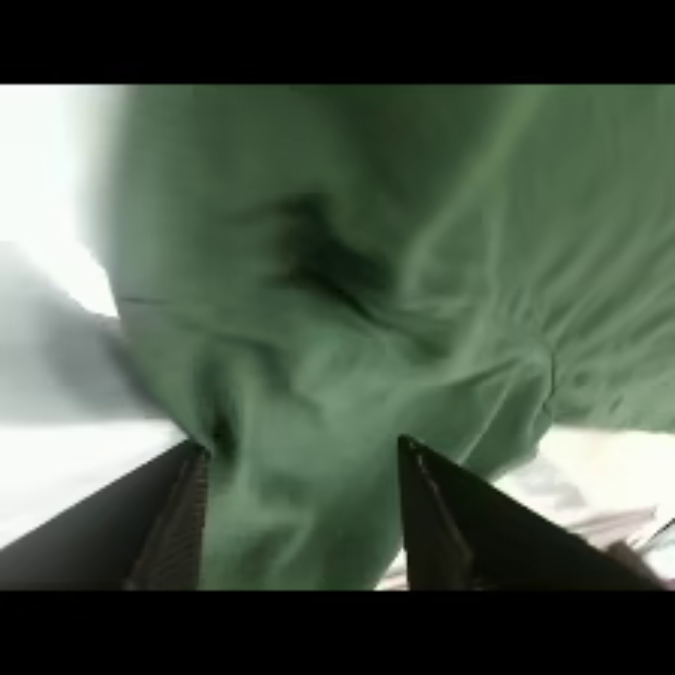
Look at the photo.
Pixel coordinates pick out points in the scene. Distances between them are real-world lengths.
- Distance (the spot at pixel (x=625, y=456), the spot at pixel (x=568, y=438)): 11.1 centimeters
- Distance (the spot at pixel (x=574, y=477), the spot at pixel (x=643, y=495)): 19.3 centimeters
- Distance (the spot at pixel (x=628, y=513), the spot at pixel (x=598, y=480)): 16.8 centimeters
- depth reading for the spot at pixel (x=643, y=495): 57.2 centimeters
